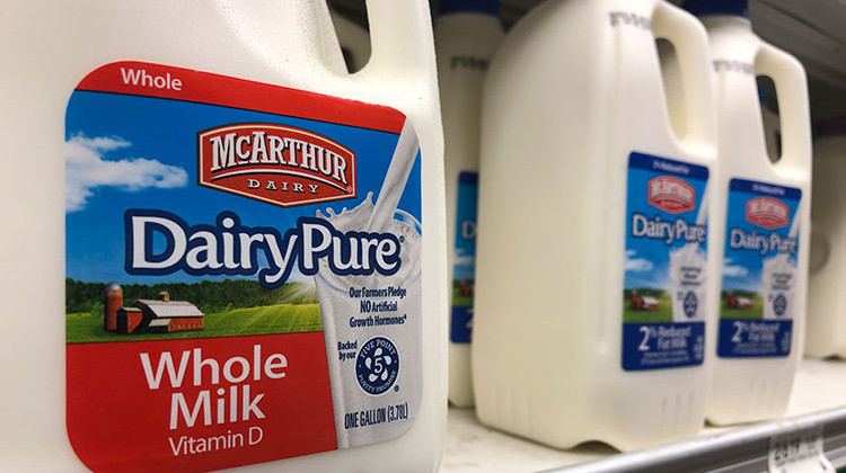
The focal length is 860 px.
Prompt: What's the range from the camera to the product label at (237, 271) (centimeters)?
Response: About 24.9 centimeters

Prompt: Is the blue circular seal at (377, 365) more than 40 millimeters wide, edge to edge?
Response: No

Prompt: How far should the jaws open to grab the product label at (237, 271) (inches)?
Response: About 4.4 inches

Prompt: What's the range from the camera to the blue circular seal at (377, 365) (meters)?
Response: About 0.270 meters

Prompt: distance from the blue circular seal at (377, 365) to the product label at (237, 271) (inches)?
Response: About 2.1 inches

